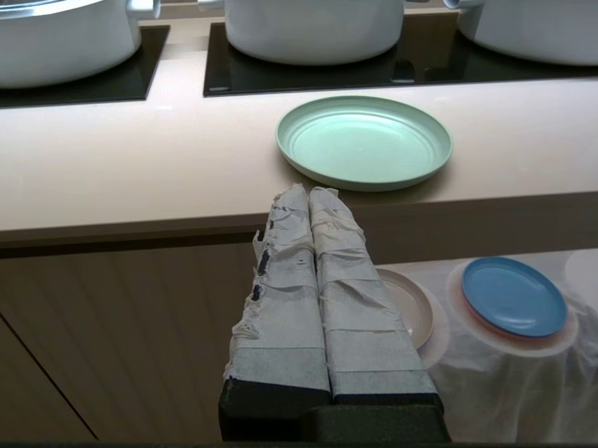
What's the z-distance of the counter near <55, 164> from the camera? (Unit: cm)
48 centimeters
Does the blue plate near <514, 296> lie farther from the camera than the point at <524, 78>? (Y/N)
Y
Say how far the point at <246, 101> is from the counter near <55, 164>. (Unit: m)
0.27 meters
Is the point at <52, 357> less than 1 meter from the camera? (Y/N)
Y
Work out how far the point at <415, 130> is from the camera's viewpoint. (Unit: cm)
53 centimeters
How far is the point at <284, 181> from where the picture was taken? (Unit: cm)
46 centimeters
